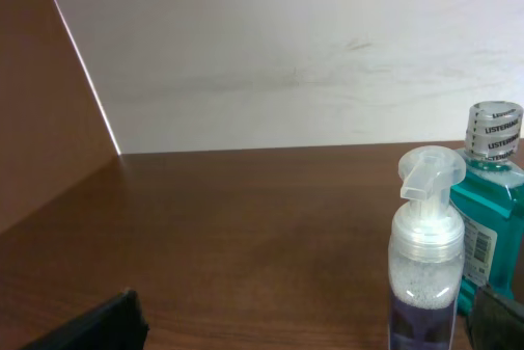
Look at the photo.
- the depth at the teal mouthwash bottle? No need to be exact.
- about 23 centimetres
